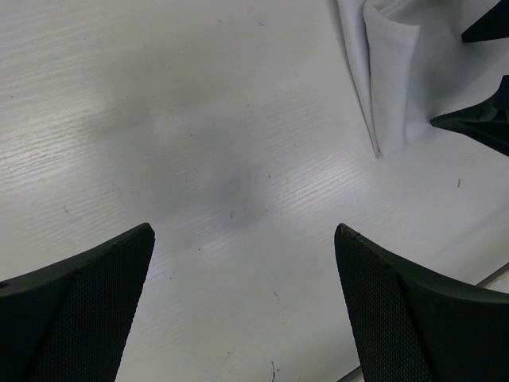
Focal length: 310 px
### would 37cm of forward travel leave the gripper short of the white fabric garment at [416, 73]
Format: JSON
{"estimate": false}

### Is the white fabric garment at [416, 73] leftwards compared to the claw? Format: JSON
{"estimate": false}

